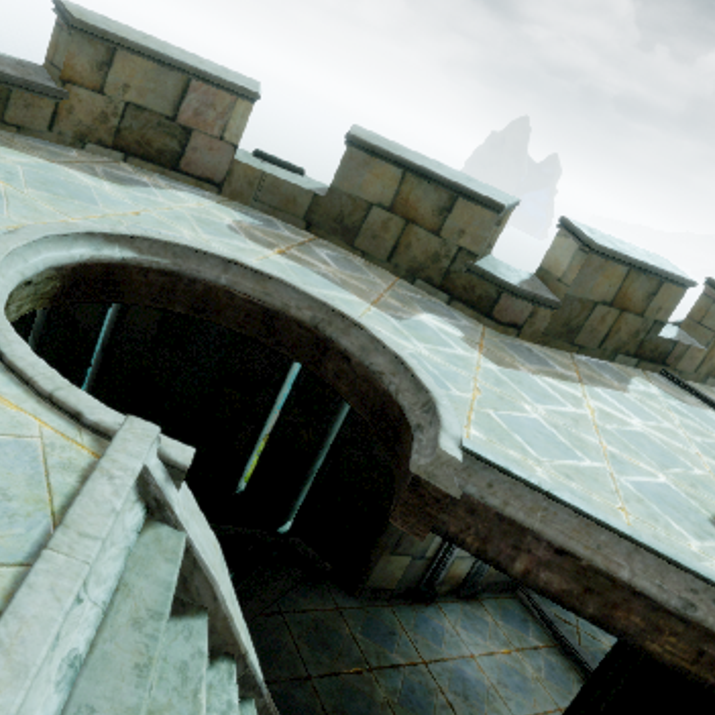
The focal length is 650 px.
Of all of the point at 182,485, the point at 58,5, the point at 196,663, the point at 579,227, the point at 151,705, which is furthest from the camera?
the point at 579,227

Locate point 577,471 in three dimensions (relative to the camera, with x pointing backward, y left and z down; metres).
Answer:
(-5.32, -1.67, 0.85)

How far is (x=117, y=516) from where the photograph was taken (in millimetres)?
2642

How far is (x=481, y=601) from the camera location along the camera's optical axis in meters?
11.2

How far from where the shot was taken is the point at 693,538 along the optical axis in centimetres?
516

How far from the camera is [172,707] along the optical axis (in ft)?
8.53

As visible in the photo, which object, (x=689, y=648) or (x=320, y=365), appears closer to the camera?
(x=689, y=648)

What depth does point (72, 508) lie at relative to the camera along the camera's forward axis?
2426 millimetres

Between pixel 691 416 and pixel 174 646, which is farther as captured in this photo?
pixel 691 416

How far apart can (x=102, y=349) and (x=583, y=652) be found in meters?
8.76

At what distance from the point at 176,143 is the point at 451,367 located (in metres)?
4.60

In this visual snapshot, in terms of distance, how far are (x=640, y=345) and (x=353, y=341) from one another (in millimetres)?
5493

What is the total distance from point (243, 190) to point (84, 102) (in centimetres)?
225

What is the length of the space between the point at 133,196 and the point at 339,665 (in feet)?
20.6

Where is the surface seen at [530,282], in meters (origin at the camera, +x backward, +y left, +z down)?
(-8.39, -2.15, -1.00)

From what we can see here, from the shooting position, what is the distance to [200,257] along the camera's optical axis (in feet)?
19.7

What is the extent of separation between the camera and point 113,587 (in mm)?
2459

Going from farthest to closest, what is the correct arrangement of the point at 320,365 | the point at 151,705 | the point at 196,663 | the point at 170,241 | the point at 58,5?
the point at 58,5 → the point at 320,365 → the point at 170,241 → the point at 196,663 → the point at 151,705

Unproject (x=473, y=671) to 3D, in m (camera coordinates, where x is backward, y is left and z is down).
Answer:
(-9.70, -1.56, 4.30)

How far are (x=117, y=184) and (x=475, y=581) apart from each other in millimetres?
8227

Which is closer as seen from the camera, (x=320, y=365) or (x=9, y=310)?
(x=9, y=310)

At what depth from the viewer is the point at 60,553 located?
2227 millimetres

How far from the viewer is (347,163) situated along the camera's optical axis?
842cm
